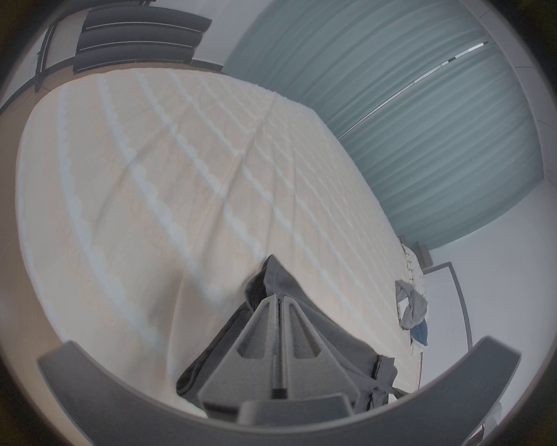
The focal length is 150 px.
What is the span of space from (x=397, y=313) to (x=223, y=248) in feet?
2.458

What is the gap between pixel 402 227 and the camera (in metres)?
1.454

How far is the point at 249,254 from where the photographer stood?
181mm

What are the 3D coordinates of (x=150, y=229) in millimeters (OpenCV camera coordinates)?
(-121, 6, 117)

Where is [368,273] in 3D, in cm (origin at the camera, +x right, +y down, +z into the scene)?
(27.6, 15.1, 40.0)

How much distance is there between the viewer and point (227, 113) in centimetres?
27.7

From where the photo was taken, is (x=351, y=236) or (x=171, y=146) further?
(x=351, y=236)

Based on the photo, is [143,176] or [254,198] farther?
[254,198]

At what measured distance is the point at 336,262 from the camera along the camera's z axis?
11.90 inches

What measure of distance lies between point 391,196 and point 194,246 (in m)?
1.798

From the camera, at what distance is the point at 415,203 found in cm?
124.8

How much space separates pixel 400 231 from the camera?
1.493 meters

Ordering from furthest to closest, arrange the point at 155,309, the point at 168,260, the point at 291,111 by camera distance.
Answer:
the point at 291,111, the point at 168,260, the point at 155,309

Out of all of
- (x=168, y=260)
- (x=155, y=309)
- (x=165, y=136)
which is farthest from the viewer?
(x=165, y=136)

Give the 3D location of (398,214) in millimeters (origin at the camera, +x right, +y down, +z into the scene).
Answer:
(1357, -102, 1403)

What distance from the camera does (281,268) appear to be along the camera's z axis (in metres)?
0.191

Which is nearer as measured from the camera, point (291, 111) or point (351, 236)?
point (351, 236)

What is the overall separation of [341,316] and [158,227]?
12.60 inches

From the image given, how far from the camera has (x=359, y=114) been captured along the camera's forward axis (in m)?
1.099

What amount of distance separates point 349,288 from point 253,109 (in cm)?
51.9

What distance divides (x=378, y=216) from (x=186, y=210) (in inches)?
39.28

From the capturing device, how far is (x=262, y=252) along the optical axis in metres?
0.195

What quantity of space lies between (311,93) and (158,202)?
67.44 inches
